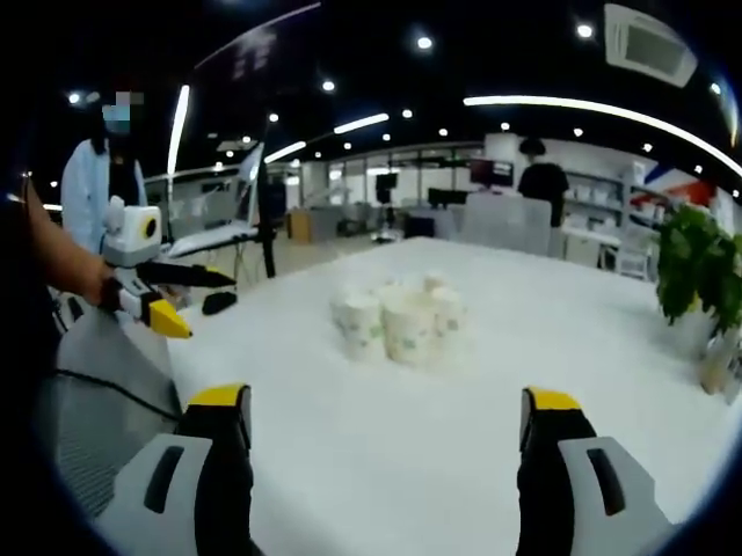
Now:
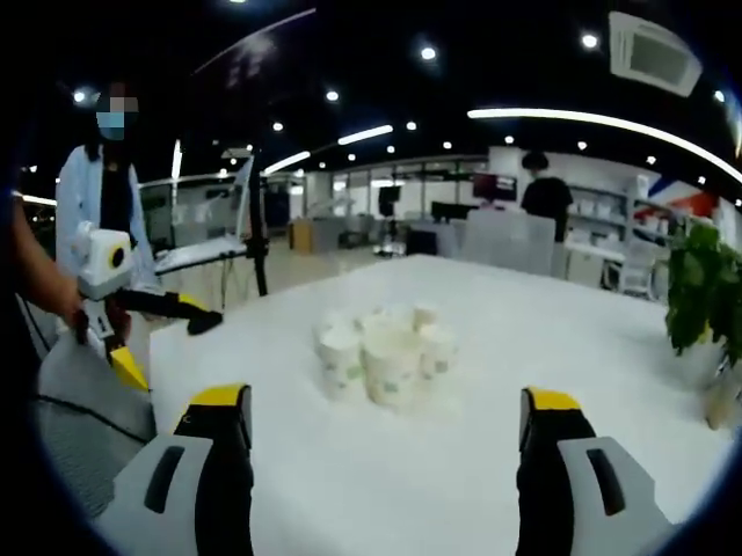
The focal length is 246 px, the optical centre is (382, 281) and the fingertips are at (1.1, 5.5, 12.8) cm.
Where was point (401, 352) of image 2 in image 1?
[417, 310]
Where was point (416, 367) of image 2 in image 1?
[431, 325]
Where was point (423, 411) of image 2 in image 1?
[438, 366]
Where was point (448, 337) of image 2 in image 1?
[457, 298]
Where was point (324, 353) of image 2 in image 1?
[345, 318]
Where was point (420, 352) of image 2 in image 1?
[434, 312]
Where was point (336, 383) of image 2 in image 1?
[359, 342]
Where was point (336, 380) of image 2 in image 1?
[359, 338]
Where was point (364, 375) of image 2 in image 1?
[384, 335]
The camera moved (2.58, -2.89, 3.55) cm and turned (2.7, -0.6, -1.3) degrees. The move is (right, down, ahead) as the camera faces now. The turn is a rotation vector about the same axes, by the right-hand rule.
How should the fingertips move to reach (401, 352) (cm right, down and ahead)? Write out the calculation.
In image 1: (417, 310)
Lens distortion: too large to triangulate
Depth by eye ≈ 26.9 cm
Right of the camera ≈ 2.1 cm
Down from the camera ≈ 8.1 cm
Offset = (right, down, depth) - fingertips = (2.1, 8.1, 26.9) - (1.1, 5.5, 12.8) = (1.0, 2.6, 14.1) cm
Between the fingers? no
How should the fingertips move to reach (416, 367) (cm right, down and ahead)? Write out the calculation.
In image 1: (431, 325)
Lens distortion: too large to triangulate
Depth by eye ≈ 27.7 cm
Right of the camera ≈ 4.1 cm
Down from the camera ≈ 10.3 cm
Offset = (right, down, depth) - fingertips = (4.1, 10.3, 27.7) - (1.1, 5.5, 12.8) = (3.0, 4.8, 14.9) cm
Between the fingers? no
